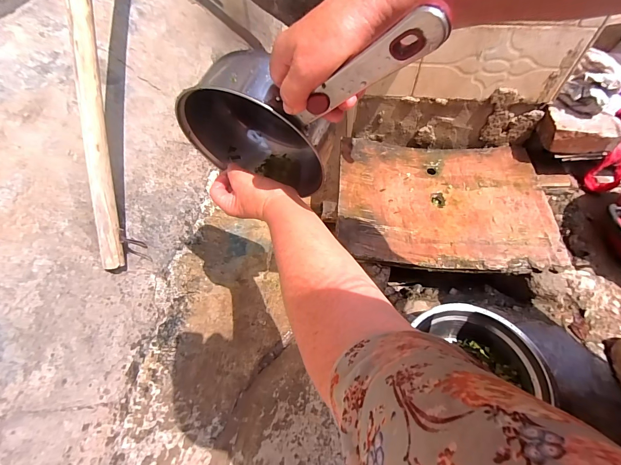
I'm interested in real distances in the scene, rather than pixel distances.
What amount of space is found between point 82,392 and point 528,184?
34.69 inches

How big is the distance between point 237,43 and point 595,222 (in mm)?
1098

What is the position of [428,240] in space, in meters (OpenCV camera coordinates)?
(0.227, 0.015, 0.606)

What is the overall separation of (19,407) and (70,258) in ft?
0.730

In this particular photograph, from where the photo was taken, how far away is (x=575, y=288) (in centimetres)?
59.4

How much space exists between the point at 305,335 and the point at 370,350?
0.197 feet

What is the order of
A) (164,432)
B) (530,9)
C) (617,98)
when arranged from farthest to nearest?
(617,98) → (164,432) → (530,9)

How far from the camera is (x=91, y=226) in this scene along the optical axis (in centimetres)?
57.5

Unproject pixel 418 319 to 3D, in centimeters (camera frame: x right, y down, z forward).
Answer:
(17.5, 14.1, 50.9)

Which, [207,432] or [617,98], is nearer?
[207,432]

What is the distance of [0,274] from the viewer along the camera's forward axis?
0.464 m

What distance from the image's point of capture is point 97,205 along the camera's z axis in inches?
20.61

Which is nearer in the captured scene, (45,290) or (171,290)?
(45,290)

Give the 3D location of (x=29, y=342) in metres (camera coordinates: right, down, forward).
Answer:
(-0.417, 0.163, 0.469)

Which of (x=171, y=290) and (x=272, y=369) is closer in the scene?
(x=272, y=369)

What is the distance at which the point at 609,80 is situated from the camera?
579mm

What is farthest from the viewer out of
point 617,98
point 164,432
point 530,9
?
point 617,98

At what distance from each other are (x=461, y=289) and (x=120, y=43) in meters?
0.951

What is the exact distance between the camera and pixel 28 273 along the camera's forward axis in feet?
1.601

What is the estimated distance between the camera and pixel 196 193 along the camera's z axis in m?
0.790

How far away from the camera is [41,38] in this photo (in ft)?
2.079

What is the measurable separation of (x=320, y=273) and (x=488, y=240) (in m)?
0.476

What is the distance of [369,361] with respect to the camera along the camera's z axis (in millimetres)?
175
